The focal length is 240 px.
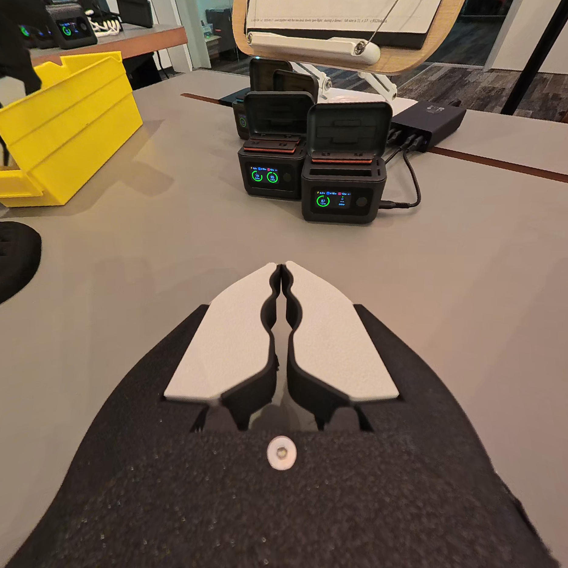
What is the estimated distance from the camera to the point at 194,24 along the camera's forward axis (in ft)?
10.562

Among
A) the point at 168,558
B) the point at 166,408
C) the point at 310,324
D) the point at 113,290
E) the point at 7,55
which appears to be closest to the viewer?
the point at 168,558

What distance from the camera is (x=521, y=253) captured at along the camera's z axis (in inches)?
8.46

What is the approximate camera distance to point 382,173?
0.715ft

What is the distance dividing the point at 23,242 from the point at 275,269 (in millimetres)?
297

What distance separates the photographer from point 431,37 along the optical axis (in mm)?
244

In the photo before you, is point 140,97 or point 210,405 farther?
point 140,97

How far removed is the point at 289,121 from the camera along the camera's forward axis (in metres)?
0.266

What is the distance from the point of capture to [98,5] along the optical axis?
0.627m

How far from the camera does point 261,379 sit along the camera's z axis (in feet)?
0.227

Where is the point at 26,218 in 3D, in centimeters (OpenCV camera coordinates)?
(-32.0, -8.1, 29.9)

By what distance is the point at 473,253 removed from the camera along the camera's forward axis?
218mm

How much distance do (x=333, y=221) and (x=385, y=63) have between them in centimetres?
19.6

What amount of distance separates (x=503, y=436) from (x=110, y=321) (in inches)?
10.86

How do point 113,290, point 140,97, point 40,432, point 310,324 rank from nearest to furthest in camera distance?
point 310,324 → point 40,432 → point 113,290 → point 140,97

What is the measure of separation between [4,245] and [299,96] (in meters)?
0.328

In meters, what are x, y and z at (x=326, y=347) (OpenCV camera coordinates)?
(0.013, 0.020, 0.078)

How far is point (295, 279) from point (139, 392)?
70 mm

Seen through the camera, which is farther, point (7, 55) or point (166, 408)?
point (7, 55)

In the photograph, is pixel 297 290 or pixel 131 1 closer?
pixel 297 290

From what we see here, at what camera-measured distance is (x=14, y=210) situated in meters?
0.312

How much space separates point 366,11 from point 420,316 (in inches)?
13.24

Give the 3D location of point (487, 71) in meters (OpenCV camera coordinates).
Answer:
(2.225, -2.321, 2.668)
